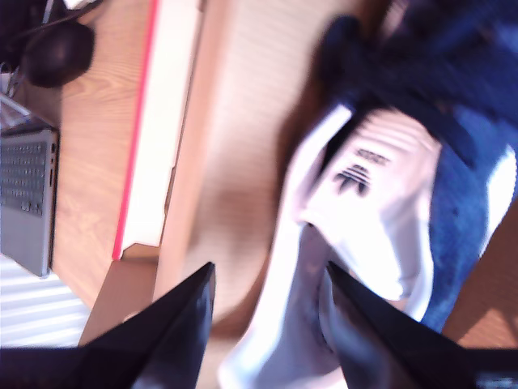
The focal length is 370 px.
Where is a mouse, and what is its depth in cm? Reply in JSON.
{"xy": [57, 53], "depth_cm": 49.2}
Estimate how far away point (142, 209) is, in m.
0.341
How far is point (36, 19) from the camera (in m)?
0.684
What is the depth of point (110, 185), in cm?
45.2
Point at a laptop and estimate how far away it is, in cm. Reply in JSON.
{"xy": [28, 195], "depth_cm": 64.9}
